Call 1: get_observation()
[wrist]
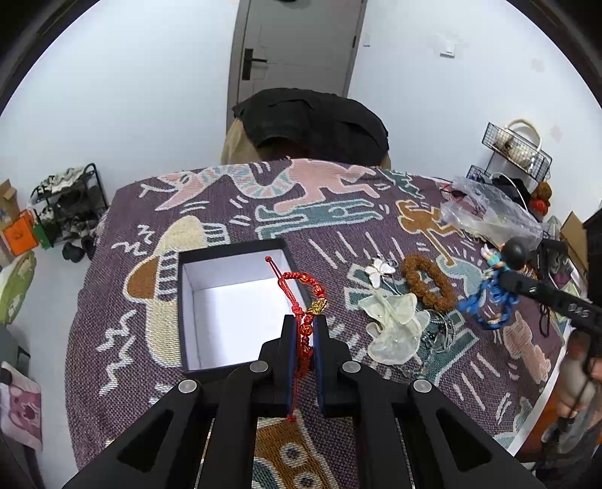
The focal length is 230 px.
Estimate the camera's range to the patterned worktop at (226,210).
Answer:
About 34.4 centimeters.
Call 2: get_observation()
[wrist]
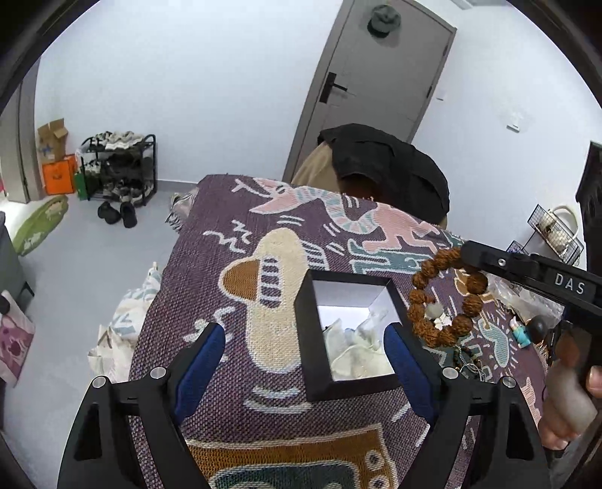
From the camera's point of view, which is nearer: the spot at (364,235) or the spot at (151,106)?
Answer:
The spot at (364,235).
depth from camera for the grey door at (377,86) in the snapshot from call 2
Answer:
About 122.5 centimeters.
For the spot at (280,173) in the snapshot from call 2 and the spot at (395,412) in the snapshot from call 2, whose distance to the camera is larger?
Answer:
The spot at (280,173) in the snapshot from call 2.
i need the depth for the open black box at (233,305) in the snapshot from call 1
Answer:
About 23.0 centimeters.
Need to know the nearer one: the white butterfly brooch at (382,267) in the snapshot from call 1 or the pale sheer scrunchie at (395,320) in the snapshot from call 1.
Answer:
The pale sheer scrunchie.
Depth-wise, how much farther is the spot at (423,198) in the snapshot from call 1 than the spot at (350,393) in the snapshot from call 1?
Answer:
About 43.1 centimeters.
